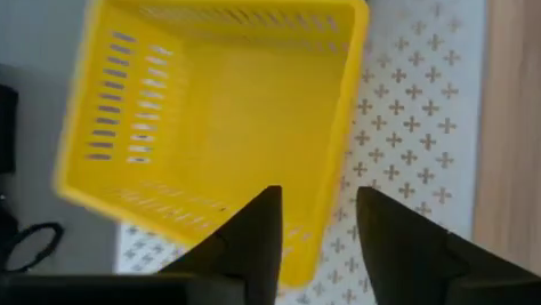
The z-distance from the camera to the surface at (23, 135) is 200.4 centimeters.
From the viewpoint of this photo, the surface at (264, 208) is 8.9 centimeters away.
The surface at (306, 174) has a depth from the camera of 20.1 centimeters.
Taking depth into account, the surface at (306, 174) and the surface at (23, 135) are 224.1 centimeters apart.
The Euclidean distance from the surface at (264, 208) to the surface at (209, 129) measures 15.1 centimeters.
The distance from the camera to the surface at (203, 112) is 23.6 centimeters.
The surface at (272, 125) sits 21.2 centimeters from the camera.
